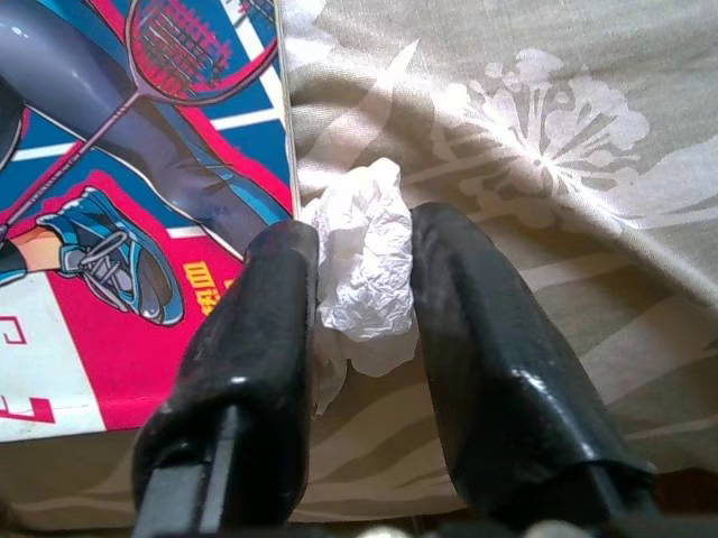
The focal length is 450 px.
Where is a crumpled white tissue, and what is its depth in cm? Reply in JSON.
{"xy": [361, 260], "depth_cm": 10.5}
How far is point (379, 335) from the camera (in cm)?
9.9
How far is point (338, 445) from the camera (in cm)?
12.6
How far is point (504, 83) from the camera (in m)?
0.115
